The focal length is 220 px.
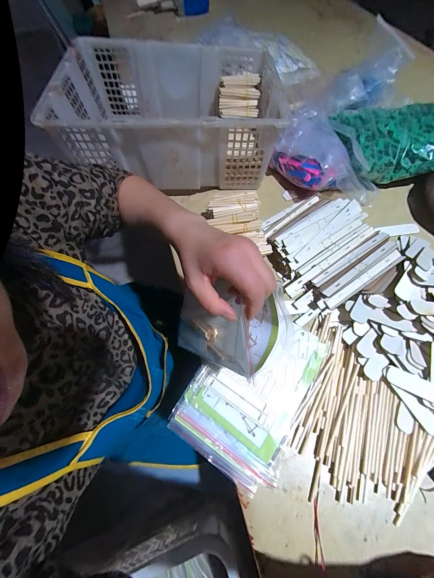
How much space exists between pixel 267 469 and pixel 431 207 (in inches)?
24.43

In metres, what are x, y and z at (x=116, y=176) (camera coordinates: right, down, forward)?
(-0.153, -0.173, 0.341)

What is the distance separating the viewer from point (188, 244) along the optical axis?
0.246 metres

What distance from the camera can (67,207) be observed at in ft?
0.863

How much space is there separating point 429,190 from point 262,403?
0.601 m

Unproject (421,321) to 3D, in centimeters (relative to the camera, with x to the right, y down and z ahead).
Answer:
(35.8, 5.7, 39.0)

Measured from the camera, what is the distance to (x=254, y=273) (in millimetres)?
223

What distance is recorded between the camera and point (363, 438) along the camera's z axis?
0.345 m

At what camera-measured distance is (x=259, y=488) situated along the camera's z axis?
32.7 cm

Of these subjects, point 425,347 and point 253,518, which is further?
point 425,347

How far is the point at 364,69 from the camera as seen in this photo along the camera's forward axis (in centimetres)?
57.0

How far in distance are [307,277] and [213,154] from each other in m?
0.327

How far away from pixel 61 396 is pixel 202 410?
0.223 meters

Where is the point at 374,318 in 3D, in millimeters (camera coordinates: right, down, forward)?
(287, 54, 404)

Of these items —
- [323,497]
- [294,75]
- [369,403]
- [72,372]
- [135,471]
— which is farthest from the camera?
[294,75]

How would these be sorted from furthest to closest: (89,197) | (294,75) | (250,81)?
(294,75) → (250,81) → (89,197)

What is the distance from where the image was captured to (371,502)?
31.7cm

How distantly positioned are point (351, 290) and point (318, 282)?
60mm

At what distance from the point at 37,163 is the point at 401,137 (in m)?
0.678

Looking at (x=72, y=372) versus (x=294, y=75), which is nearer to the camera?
(x=72, y=372)

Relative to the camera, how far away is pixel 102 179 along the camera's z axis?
1.030 feet

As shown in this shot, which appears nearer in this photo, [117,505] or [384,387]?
[384,387]

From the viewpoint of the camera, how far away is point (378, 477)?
32.2 cm
